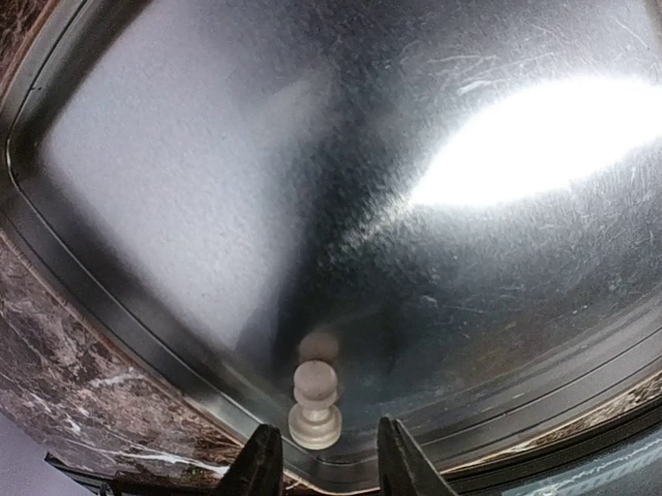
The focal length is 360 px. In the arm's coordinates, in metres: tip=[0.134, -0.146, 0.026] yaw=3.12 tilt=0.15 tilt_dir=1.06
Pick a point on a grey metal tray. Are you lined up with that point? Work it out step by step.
Grey metal tray: pixel (421, 181)
Going straight down, the gripper lands at: (331, 420)
Error right in the picture ≈ 0.017 m
Error up in the picture ≈ 0.070 m
Picture right, in the arm's axes = (cos(yaw), sin(yaw)) = (cos(3.12), sin(3.12)) = (-1.000, 0.022)
Picture up, in the arm's axes = (-sin(yaw), cos(yaw)) = (-0.022, -1.000)
Move = error right * picture right + error up * picture up = 0.017 * (-1.000, 0.022) + 0.070 * (-0.022, -1.000) = (-0.019, -0.070) m
New position = tip + move = (0.134, -0.146) + (-0.019, -0.070) = (0.115, -0.216) m
Length of the move = sqrt((-0.019)^2 + (-0.070)^2) = 0.073 m
Lined up (within 0.02 m)? 0.073 >= 0.02, so no
